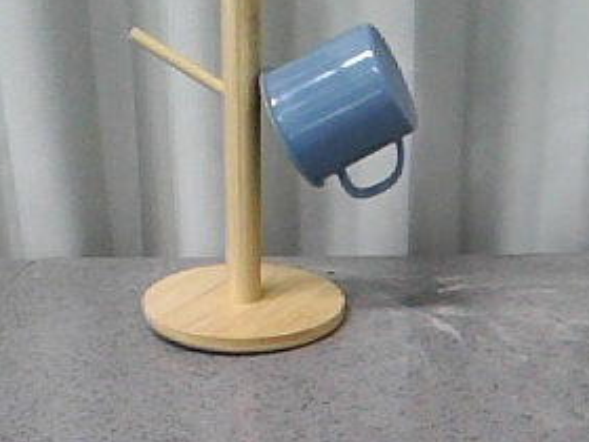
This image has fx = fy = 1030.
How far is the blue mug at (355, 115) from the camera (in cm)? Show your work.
Real size ≈ 7.2 cm
Edge pixels: (288, 150), (406, 90)
Apparent size = √((406 - 288)² + (150 - 90)²) = 132 px
Distance from the camera = focal length × real size / apparent size = 1030 × 7.2 / 132 = 56.2 cm
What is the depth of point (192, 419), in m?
0.520
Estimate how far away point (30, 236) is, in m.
0.780
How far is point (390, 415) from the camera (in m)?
0.521
